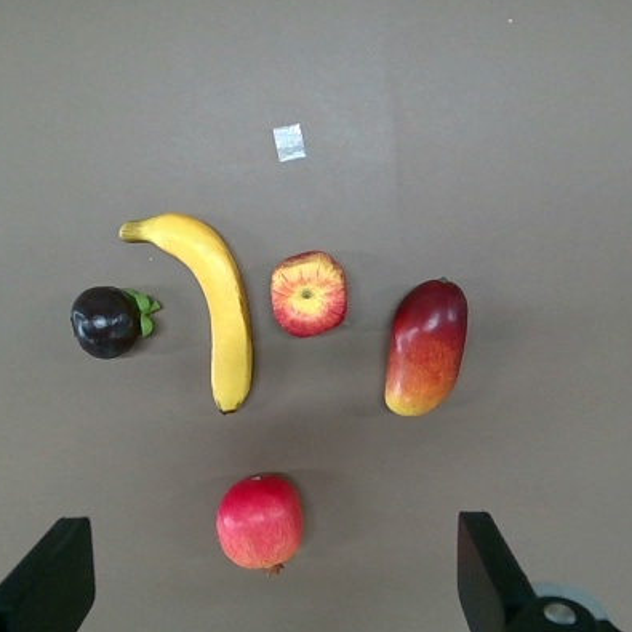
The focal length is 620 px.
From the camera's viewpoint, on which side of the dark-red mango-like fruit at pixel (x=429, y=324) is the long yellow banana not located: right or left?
right
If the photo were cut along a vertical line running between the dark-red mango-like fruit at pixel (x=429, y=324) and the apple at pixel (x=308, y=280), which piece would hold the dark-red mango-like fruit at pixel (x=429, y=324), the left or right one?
right
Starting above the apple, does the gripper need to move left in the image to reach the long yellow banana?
yes
